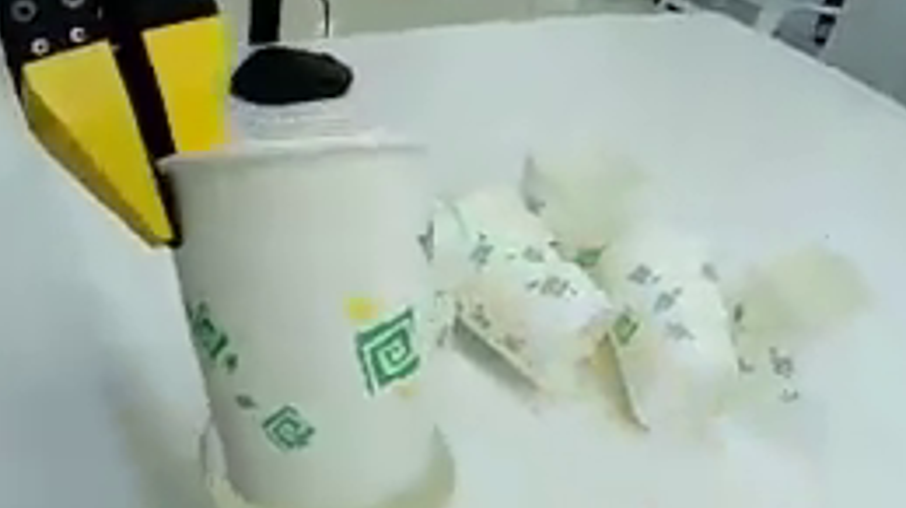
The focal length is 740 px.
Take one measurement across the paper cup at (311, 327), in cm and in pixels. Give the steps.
Physical size ≈ 5.6 cm
Edges: (193, 342), (429, 313)
Size in the image = √((429 − 193)² + (342 − 313)²) = 238 px
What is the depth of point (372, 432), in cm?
16.5
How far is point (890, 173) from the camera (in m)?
0.679
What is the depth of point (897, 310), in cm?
44.7
